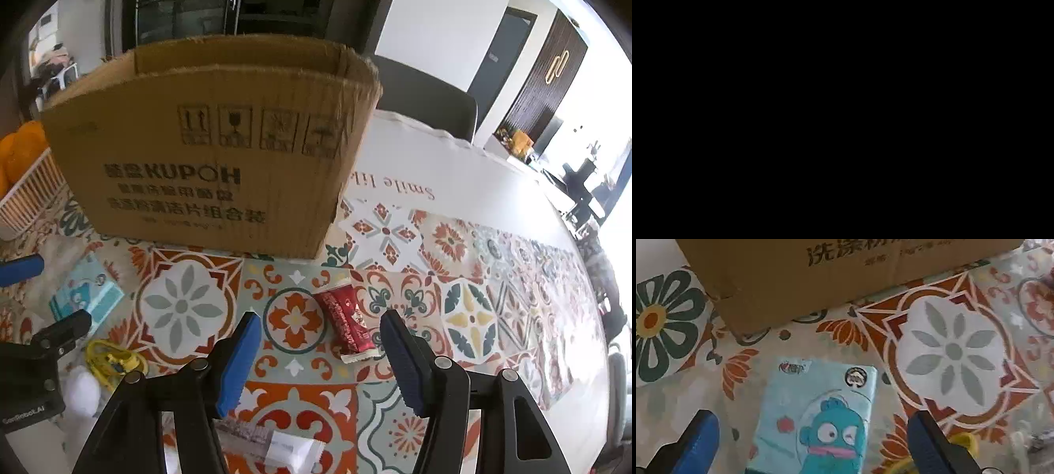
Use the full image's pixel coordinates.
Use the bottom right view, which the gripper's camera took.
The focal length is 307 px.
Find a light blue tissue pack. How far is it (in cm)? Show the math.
Location: (811, 435)
Endpoints: (758, 418), (866, 443)
Span in the image = √((866 − 758)² + (443 − 418)²) = 111 px
Real span ≈ 5.0 cm
Distance from the camera = focal length × real span / span in the image = 307 × 5.0 / 111 = 13.8 cm
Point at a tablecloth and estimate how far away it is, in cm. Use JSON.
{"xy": [956, 346], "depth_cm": 17.1}
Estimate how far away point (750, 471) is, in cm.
12.5
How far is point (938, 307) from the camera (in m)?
0.185
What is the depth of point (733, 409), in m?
0.167
